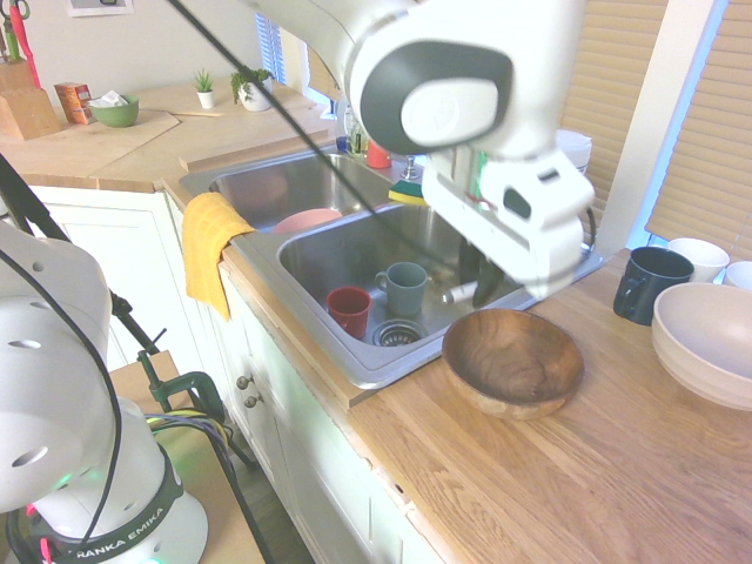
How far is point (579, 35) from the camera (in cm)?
32.6
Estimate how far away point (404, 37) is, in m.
0.30
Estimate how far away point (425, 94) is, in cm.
30.5
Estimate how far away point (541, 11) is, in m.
0.30
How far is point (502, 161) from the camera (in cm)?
37.8
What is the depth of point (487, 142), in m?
0.37
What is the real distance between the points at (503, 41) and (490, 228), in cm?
17.6
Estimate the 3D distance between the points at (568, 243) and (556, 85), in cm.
12.5
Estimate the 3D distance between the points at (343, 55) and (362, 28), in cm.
2.5
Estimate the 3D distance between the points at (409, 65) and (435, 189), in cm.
22.2
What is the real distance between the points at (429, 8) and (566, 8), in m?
0.09
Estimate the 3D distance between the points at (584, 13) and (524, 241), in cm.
17.5
